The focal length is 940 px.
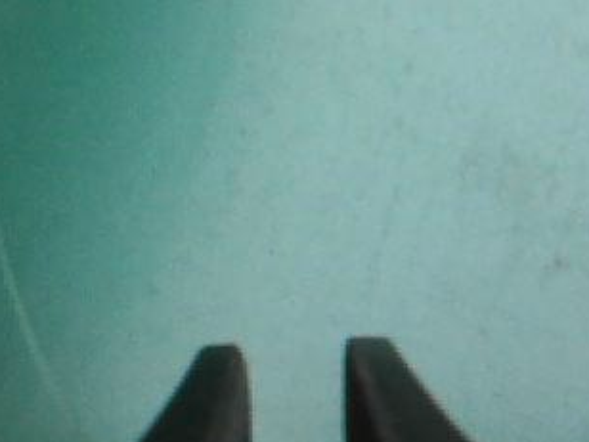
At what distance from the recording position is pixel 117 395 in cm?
24.5

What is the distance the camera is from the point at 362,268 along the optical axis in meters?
0.279

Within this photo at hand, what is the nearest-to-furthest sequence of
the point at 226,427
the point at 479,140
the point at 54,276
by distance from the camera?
the point at 226,427 < the point at 54,276 < the point at 479,140

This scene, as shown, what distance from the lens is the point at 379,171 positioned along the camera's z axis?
29.3 cm

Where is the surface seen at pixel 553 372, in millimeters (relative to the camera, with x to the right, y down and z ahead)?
(77, 45, 288)

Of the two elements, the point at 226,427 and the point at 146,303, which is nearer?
the point at 226,427

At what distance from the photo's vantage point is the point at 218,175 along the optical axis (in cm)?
27.5

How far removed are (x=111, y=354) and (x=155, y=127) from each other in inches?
2.66

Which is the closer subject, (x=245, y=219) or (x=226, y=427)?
(x=226, y=427)

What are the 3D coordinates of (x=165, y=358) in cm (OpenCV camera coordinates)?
(-3.4, 3.6, 25.3)

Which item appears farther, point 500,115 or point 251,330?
point 500,115

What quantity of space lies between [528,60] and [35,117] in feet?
0.553

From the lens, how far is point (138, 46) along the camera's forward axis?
0.281 meters

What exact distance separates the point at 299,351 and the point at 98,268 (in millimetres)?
60

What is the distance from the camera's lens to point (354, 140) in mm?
293

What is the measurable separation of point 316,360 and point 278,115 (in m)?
0.075

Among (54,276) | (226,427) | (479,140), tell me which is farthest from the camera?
(479,140)

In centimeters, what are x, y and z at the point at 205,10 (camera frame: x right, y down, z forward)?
(-2.8, -6.6, 29.3)

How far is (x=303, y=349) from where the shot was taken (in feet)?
0.870

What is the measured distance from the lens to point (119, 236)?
26.0cm

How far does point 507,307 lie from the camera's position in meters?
0.290

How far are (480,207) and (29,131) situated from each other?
0.457ft
